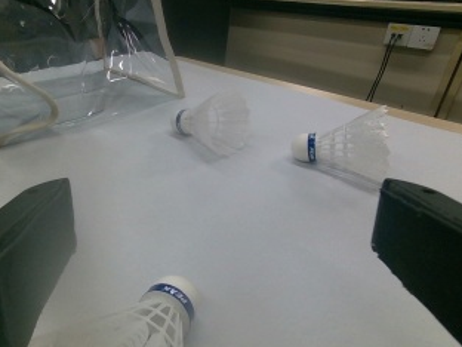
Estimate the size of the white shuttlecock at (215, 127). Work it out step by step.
True span ≈ 6.0 cm
Edges: (194, 137), (249, 112)
Apparent span = √((249 - 194)² + (137 - 112)²) = 60 px
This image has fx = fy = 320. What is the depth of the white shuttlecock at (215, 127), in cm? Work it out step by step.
Distance = focal length × true span / apparent span = 320 × 6.0 / 60 = 32.0 cm
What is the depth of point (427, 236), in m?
0.072
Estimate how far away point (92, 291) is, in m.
0.173
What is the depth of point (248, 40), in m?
1.747
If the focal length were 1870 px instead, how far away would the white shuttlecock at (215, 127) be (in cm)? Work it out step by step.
Distance = focal length × true span / apparent span = 1870 × 6.0 / 60 = 187.0 cm
